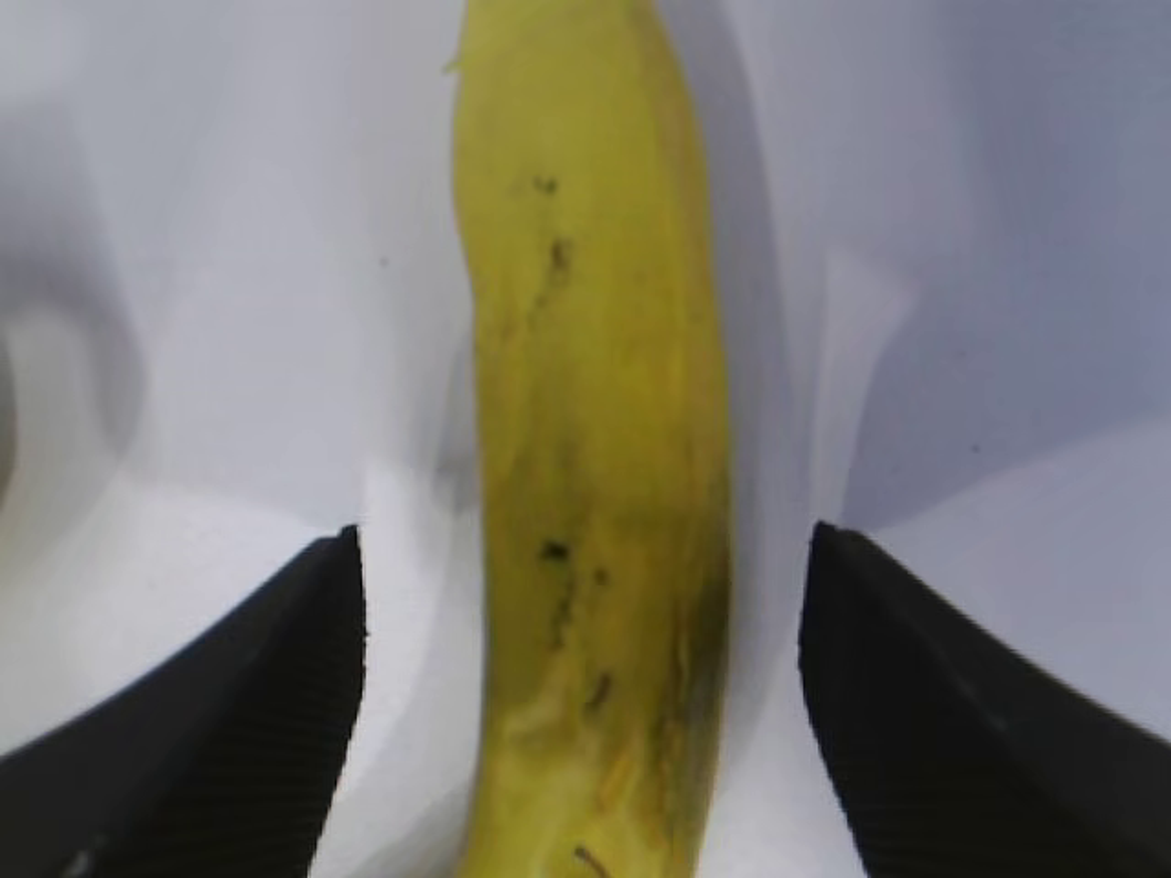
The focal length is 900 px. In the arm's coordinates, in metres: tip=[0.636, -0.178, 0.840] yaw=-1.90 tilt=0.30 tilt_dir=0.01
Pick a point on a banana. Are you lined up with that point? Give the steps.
Banana: at (595, 460)
Spot straight below the gripper: (580, 593)
Offset right in the picture ~ 0.003 m
Offset up in the picture ~ 0.020 m
Picture right, in the arm's axes = (cos(yaw), sin(yaw)) = (cos(-1.90), sin(-1.90)) = (-0.323, -0.946)
Picture up, in the arm's axes = (-sin(yaw), cos(yaw)) = (0.946, -0.323)
Move = offset right * picture right + offset up * picture up = 0.003 * (-0.323, -0.946) + 0.020 * (0.946, -0.323) = (0.018, -0.009) m
Goal = tip + move = (0.636, -0.178) + (0.018, -0.009) = (0.654, -0.187) m
Distance to move = sqrt(0.018**2 + (-0.009)**2) = 0.02012 m
Lined up (within 0.02 m)? 0.02012 >= 0.02, so no
